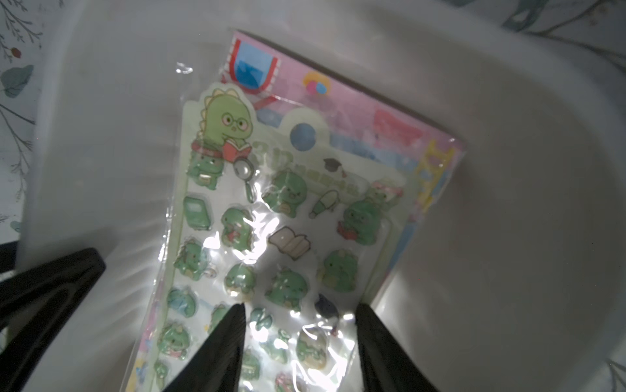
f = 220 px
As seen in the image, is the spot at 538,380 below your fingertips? yes
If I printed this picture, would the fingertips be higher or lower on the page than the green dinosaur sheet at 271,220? lower
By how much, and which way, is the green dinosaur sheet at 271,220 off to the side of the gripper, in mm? left: 14
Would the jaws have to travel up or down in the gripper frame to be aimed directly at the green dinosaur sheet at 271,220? up
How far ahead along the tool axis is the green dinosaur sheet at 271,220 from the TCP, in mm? 17
